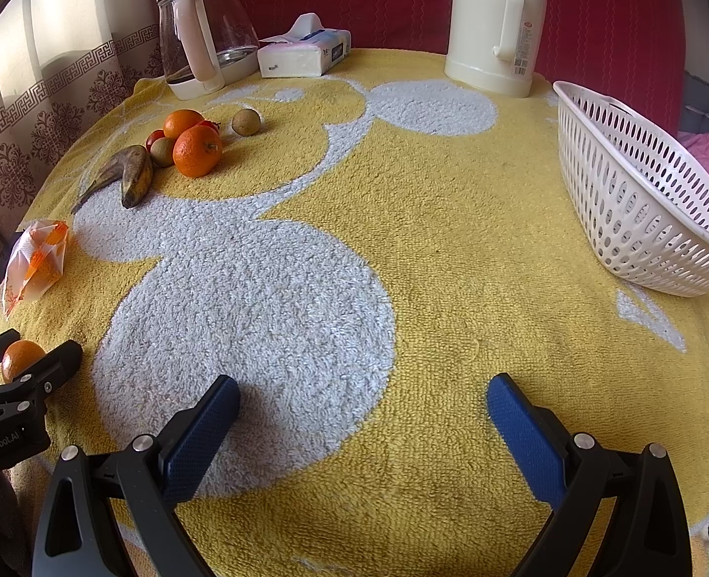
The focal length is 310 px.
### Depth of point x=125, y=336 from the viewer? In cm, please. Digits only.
12.3

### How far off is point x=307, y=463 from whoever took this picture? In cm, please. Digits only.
9.2

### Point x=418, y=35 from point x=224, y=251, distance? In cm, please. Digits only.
85.4

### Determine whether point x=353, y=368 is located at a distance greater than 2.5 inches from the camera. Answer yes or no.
Yes

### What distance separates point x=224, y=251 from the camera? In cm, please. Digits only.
15.2

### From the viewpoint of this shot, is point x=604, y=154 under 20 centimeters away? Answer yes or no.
Yes

